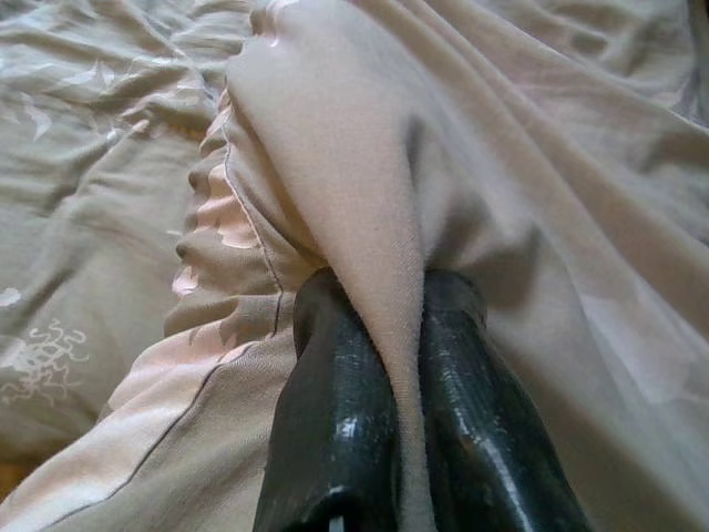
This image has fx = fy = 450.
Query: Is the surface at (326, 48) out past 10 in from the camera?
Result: no
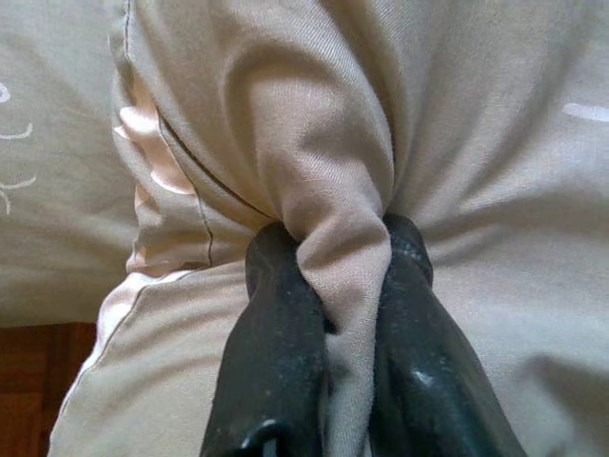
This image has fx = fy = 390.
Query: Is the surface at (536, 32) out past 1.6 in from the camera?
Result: yes
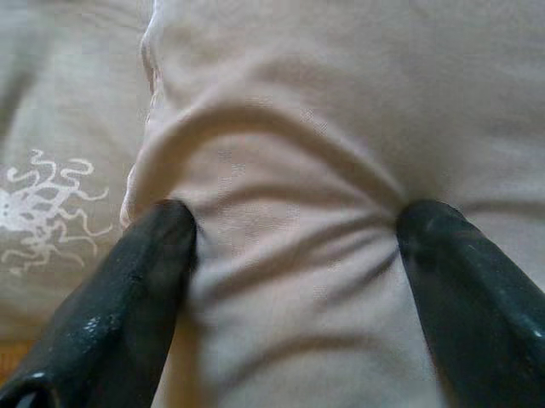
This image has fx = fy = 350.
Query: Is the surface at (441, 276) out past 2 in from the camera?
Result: yes
